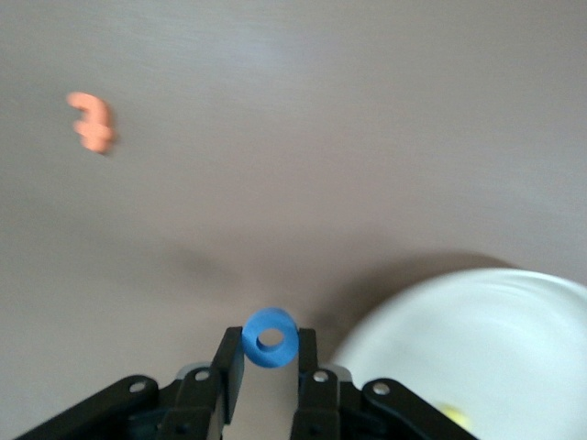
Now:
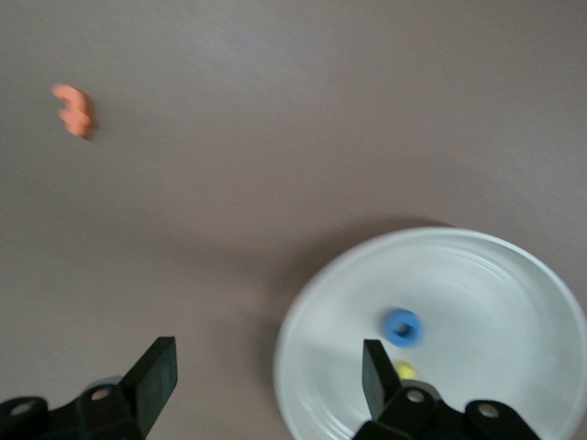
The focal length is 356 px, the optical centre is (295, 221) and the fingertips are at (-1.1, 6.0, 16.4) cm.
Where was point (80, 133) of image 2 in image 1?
[99, 149]
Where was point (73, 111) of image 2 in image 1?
[92, 123]
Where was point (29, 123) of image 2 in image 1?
[38, 135]
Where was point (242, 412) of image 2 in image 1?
out of view
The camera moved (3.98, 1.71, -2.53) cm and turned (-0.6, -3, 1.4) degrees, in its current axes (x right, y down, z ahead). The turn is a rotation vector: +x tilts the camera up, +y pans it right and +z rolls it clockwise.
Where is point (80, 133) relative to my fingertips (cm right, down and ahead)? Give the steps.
In image 1: (99, 149)
Lens distortion: small
Without the rotation = (99, 149) rotated by (0.6, 3, -1.4) degrees = (121, 152)
Shift in x = 121 - 80 = 41 px
Pixels from centre = 121 - 295 = -174 px
Depth = (focal length * move right - pixels from centre * move ahead) / shift = (356 * 3.98 - (-174) * (-2.53)) / 41 = (1416.88 - 440.22) / 41 = 976.66 / 41 = 23.8 cm
Right of the camera ~ -14.5 cm
Down from the camera ~ -6.0 cm
From the fingertips = (right, down, depth) - fingertips = (-14.5, -6.0, 23.8) - (-1.1, 6.0, 16.4) = (-13.4, -12.0, 7.4) cm
Is that point where the fingertips would close? no
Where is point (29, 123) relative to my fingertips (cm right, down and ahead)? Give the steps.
In image 1: (38, 135)
Lens distortion: small
Without the rotation = (38, 135) rotated by (0.6, 3, -1.4) degrees = (63, 140)
Shift in x = 63 - 29 = 34 px
Pixels from centre = 63 - 295 = -232 px
Depth = (focal length * move right - pixels from centre * move ahead) / shift = (356 * 3.98 - (-232) * (-2.53)) / 34 = (1416.88 - 586.96) / 34 = 829.92 / 34 = 24.4 cm
Right of the camera ~ -18.4 cm
Down from the camera ~ -6.9 cm
From the fingertips = (right, down, depth) - fingertips = (-18.4, -6.9, 24.4) - (-1.1, 6.0, 16.4) = (-17.3, -12.9, 8.0) cm
Is that point where the fingertips would close? no
